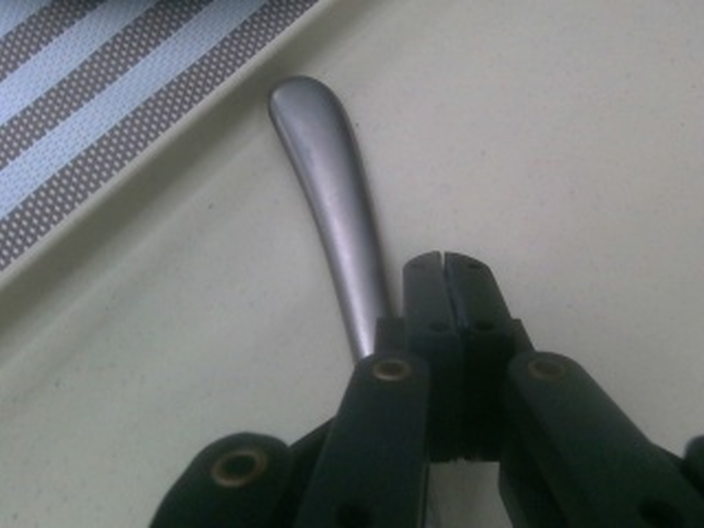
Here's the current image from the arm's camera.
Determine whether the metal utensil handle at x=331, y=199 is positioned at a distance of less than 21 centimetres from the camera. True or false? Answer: True.
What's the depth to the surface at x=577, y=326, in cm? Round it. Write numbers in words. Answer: Eleven centimetres.
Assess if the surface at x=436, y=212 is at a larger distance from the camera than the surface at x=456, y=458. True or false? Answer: True.
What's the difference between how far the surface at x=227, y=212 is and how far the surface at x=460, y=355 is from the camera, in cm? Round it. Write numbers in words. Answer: Five centimetres.
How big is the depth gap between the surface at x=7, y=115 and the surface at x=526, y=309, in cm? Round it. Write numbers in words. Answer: Two centimetres.
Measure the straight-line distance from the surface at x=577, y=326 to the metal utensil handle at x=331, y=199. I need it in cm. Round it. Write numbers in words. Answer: Seven centimetres.
